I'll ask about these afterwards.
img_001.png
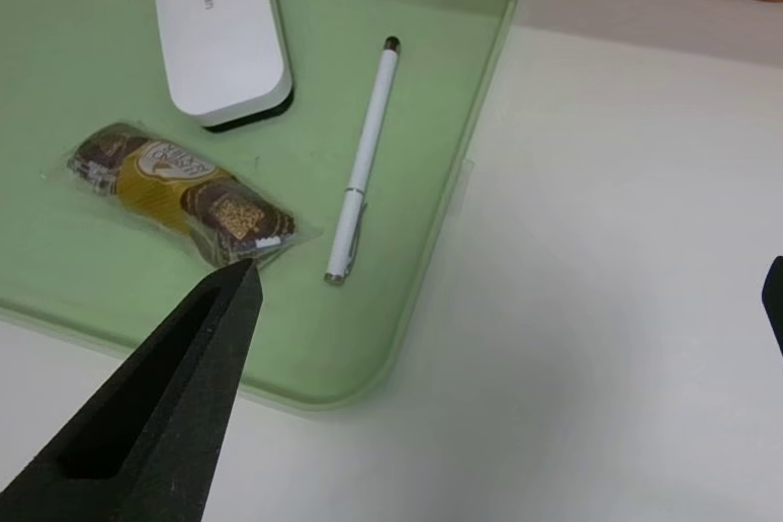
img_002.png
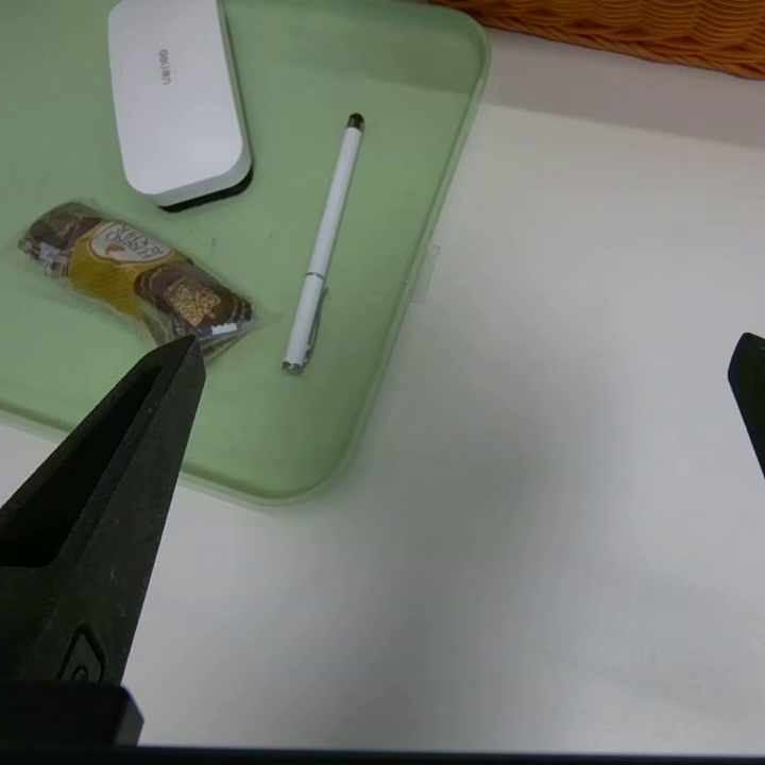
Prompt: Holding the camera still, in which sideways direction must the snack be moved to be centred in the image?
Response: Right.

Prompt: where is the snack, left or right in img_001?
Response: Left.

